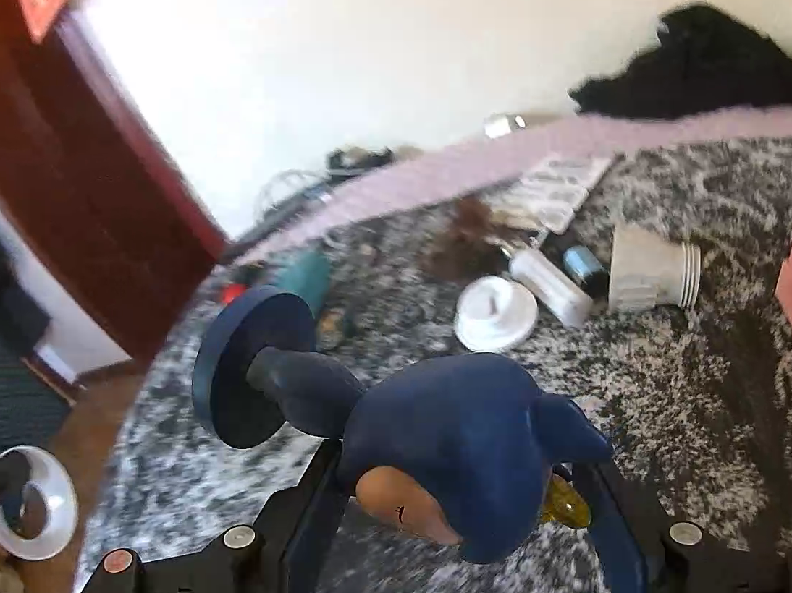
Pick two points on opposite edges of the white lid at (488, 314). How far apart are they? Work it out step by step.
Actual size: about 5.8 cm
Opposite edges: (456, 314), (536, 314)
Apparent size = 536 - 456 = 80 px
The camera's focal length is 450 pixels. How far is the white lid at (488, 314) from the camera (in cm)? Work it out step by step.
Depth = focal length * actual size / apparent size = 450 * 5.8 / 80 = 32.6 cm
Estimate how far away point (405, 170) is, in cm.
60.6
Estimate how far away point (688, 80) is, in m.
0.454
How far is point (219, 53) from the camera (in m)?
0.581
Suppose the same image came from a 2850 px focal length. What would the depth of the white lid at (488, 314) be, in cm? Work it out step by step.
Depth = focal length * actual size / apparent size = 2850 * 5.8 / 80 = 206.6 cm
